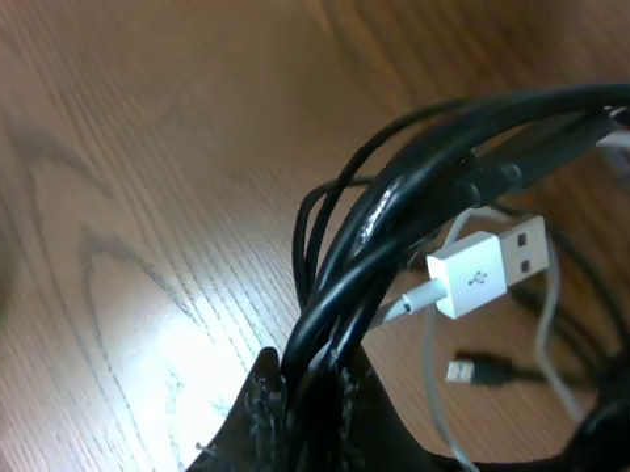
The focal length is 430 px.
> What distance separates the spot at pixel (210, 215) from the camera?
It's about 27.9cm away.
> Quick one: depth of the white usb plug at (492, 268)?
11.3cm.
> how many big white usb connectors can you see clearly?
just one
> The spot at pixel (618, 215) — depth?
Roughly 23.8cm from the viewpoint.
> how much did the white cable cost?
can't tell from the photo
> Between the spot at pixel (572, 129) and the white usb plug at (492, 268), what's the distance?
It's about 3.8cm.
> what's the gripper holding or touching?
a bundle of black cables
